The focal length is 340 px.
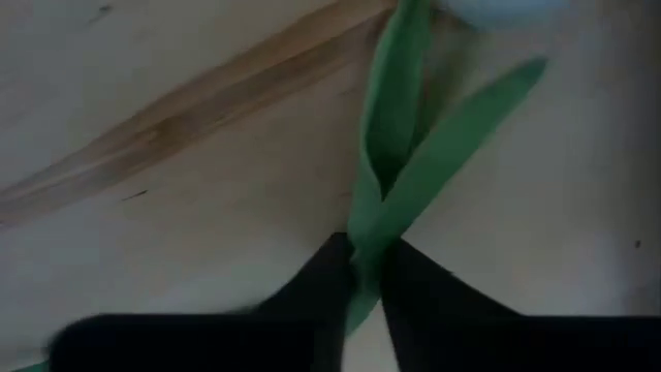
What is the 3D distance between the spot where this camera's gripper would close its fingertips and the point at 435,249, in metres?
0.026

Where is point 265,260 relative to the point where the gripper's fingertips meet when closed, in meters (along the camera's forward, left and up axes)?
(0.000, 0.033, -0.005)

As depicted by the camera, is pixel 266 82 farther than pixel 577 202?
No

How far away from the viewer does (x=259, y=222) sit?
103 millimetres

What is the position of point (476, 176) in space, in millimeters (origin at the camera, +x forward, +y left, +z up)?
(104, -45, 4)

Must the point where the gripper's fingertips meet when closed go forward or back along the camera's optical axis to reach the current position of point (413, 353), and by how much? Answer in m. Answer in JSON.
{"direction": "back", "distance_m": 0.037}

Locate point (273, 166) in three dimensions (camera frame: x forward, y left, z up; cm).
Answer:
(9.7, 1.7, 0.6)

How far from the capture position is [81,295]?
4.09 inches

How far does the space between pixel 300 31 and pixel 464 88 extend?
4.6cm

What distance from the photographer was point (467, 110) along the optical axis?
0.091m

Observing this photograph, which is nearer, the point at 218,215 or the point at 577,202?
the point at 218,215

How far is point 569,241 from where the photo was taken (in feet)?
0.419

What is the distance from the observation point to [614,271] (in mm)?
139

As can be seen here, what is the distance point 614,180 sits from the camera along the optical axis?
118 millimetres

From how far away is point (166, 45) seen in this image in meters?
0.080

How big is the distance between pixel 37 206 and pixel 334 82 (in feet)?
0.287

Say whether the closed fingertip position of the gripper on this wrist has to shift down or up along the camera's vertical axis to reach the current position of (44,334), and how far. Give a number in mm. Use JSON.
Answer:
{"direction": "down", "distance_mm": 29}

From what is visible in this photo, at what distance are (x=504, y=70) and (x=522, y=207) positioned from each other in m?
0.048

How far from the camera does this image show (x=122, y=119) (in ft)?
0.278

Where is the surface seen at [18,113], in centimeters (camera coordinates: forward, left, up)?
(8.0, 7.7, 1.8)

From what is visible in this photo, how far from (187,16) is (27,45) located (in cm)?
3.6

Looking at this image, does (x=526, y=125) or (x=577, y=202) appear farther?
(x=577, y=202)

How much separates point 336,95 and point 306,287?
0.051 metres

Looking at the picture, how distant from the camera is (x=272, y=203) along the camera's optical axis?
0.332 ft
